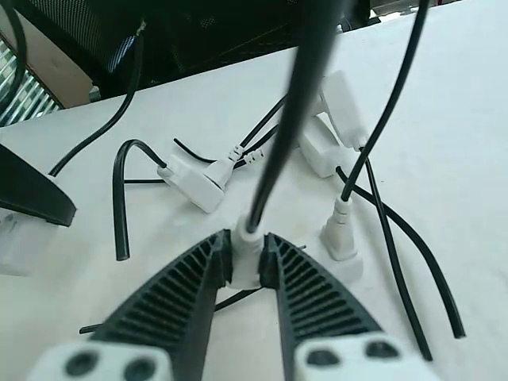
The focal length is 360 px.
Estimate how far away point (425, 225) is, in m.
0.23
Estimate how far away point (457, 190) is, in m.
0.24
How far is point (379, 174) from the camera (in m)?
0.27
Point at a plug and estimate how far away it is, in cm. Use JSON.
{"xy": [247, 257], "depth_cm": 12.9}
